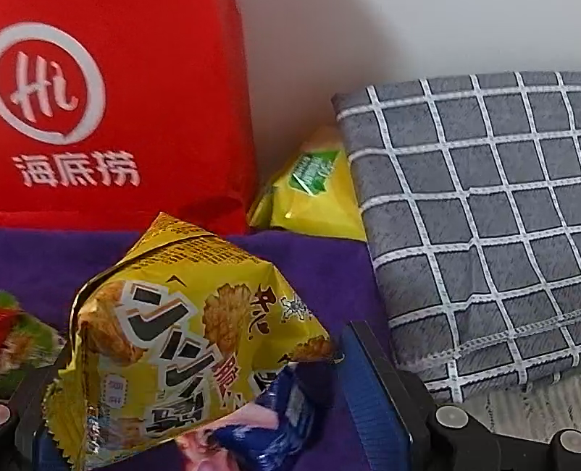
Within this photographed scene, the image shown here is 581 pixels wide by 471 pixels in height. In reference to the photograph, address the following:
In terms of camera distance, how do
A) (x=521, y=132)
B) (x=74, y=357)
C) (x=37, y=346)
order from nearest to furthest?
(x=74, y=357)
(x=37, y=346)
(x=521, y=132)

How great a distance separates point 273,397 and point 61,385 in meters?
0.145

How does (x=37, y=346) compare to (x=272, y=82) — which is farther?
(x=272, y=82)

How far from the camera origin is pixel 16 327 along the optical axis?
209mm

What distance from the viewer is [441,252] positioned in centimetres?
27.1

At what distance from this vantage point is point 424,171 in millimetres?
304

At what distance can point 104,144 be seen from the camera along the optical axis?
257 millimetres

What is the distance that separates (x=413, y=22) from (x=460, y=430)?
1.063ft

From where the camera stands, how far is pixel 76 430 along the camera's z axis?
0.082 meters

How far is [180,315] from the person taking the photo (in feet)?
0.327

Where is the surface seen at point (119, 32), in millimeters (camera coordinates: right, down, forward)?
(-88, -108, 207)

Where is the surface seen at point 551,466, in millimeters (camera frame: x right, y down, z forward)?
(52, 44, 66)

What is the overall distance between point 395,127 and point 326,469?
0.232 m

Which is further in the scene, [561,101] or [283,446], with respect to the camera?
[561,101]

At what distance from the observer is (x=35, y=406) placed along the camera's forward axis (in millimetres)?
71

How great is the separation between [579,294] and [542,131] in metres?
0.133

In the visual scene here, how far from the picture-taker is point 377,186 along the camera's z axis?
0.292m

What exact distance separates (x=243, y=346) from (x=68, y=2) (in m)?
0.200

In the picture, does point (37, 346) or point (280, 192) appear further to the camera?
point (280, 192)

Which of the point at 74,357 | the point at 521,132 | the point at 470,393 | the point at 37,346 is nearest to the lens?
the point at 74,357

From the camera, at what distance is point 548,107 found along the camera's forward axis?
31.5 cm

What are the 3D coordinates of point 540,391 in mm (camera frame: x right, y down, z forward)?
(167, 102, 248)

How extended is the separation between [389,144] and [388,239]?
77mm
